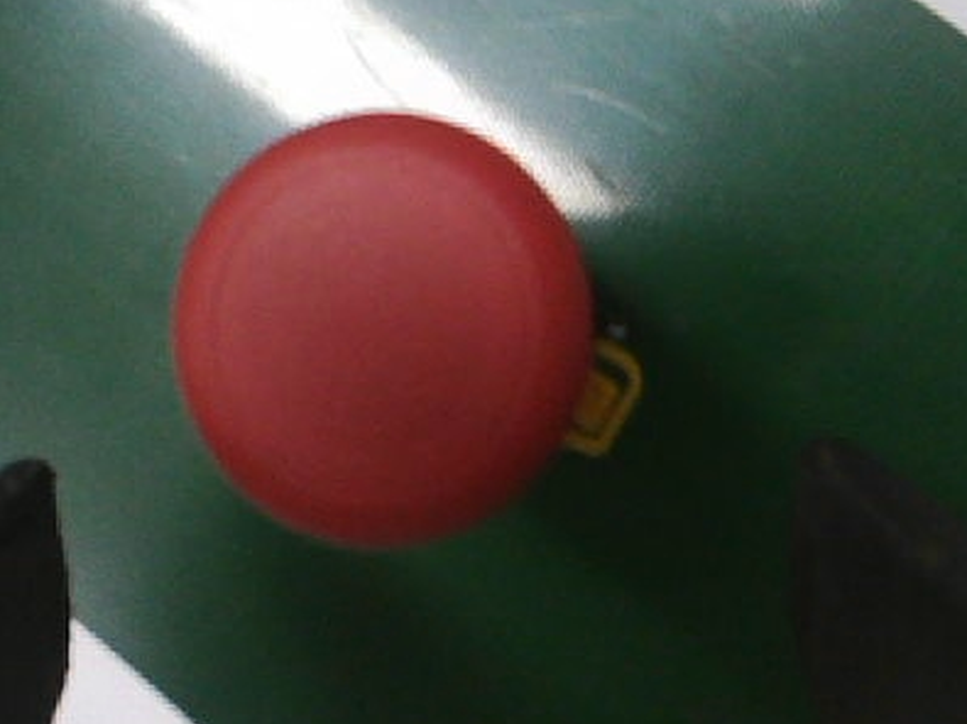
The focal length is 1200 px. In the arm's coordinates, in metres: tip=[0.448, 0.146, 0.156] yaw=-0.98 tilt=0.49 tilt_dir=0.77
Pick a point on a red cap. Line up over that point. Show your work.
Red cap: pixel (380, 324)
Where the gripper would land: (451, 546)
Gap right in the picture ≈ -0.005 m
Gap up in the picture ≈ 0.021 m
Picture right, in the arm's axes = (cos(yaw), sin(yaw)) = (cos(-0.98), sin(-0.98)) = (0.557, -0.830)
Picture up, in the arm's axes = (-sin(yaw), cos(yaw)) = (0.830, 0.557)
Move = gap right · picture right + gap up · picture up = -0.005 · (0.557, -0.830) + 0.021 · (0.830, 0.557) = (0.015, 0.016) m
Goal = tip + move = (0.448, 0.146) + (0.015, 0.016) = (0.463, 0.162) m
Distance to move = √(0.015² + 0.016²) = 0.022 m
Lined up already (within 0.02 m)? 0.022 ≥ 0.02, so no
